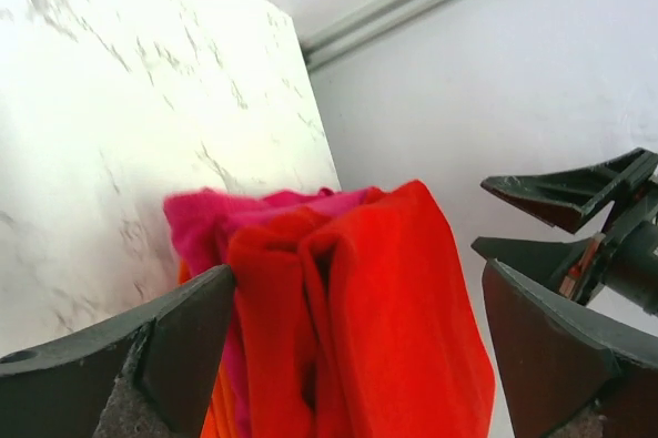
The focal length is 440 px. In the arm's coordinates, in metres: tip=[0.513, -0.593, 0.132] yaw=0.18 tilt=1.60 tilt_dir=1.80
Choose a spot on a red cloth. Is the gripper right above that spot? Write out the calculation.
Red cloth: pixel (371, 373)
Going straight down, the gripper lands at: (261, 307)
Error right in the picture ≈ 0.050 m
Error up in the picture ≈ -0.011 m
Picture right, in the arm's axes = (cos(yaw), sin(yaw)) = (cos(0.18), sin(0.18)) = (0.984, 0.179)
Picture up, in the arm's axes = (-sin(yaw), cos(yaw)) = (-0.179, 0.984)
Move = error right × picture right + error up × picture up = 0.050 × (0.984, 0.179) + (-0.011) × (-0.179, 0.984) = (0.051, -0.002) m
Goal = tip + move = (0.513, -0.593) + (0.051, -0.002) = (0.564, -0.595) m
Length of the move = √(0.051² + (-0.002)²) = 0.051 m
Lined up (within 0.02 m)? 0.051 ≥ 0.02, so no
